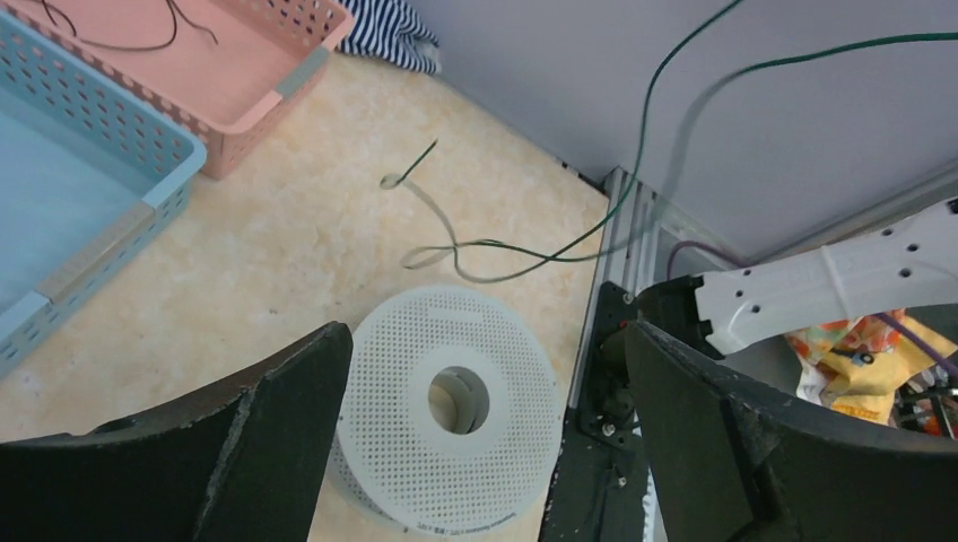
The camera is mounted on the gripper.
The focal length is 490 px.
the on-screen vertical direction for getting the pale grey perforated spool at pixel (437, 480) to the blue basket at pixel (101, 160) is up
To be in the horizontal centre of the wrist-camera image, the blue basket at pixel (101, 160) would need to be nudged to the right.
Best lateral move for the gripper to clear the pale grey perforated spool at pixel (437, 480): right.
